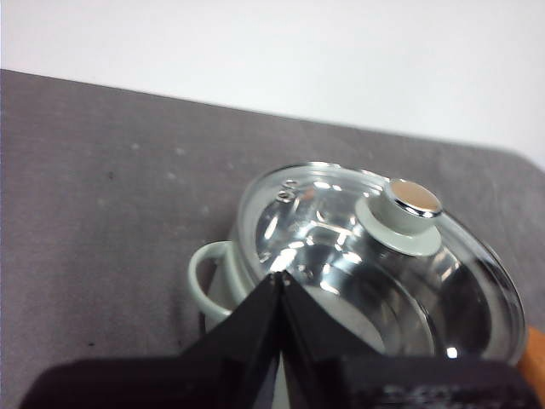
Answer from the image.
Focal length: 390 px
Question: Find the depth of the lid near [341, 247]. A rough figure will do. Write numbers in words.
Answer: Three hundred eighty-six millimetres

